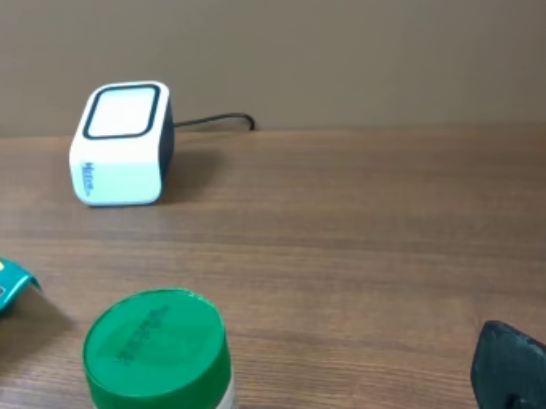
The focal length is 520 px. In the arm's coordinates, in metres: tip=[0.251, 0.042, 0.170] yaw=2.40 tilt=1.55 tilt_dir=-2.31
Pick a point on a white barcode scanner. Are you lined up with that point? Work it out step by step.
White barcode scanner: at (121, 142)
Spot straight below the gripper: below the picture
Gap right in the picture ≈ -0.113 m
Gap up in the picture ≈ 0.384 m
Picture right, in the arm's axes = (cos(yaw), sin(yaw)) = (cos(2.40), sin(2.40)) = (-0.737, 0.675)
Picture up, in the arm's axes = (-sin(yaw), cos(yaw)) = (-0.675, -0.737)
Move = gap right · picture right + gap up · picture up = -0.113 · (-0.737, 0.675) + 0.384 · (-0.675, -0.737) = (-0.176, -0.359) m
New position = tip + move = (0.251, 0.042) + (-0.176, -0.359) = (0.075, -0.317) m
Distance to move = √((-0.176)² + (-0.359)²) = 0.400 m
Lined up (within 0.02 m)? 0.400 ≥ 0.02, so no
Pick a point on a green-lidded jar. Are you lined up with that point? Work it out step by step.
Green-lidded jar: at (158, 364)
Spot straight below the gripper: below the picture
Gap right in the picture ≈ -0.039 m
Gap up in the picture ≈ 0.089 m
Picture right, in the arm's axes = (cos(yaw), sin(yaw)) = (cos(2.40), sin(2.40)) = (-0.737, 0.675)
Picture up, in the arm's axes = (-sin(yaw), cos(yaw)) = (-0.675, -0.737)
Move = gap right · picture right + gap up · picture up = -0.039 · (-0.737, 0.675) + 0.089 · (-0.675, -0.737) = (-0.031, -0.092) m
New position = tip + move = (0.251, 0.042) + (-0.031, -0.092) = (0.220, -0.050) m
Distance to move = √((-0.031)² + (-0.092)²) = 0.097 m
Lined up (within 0.02 m)? 0.097 ≥ 0.02, so no
